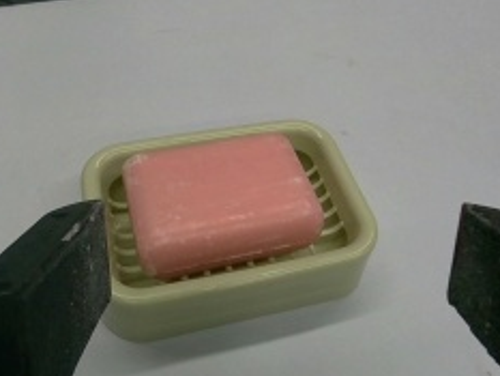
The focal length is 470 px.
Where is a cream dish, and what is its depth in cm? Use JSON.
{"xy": [337, 261], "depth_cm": 19.0}
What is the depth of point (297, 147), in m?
0.239
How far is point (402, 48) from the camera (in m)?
0.336
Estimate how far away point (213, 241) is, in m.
0.181
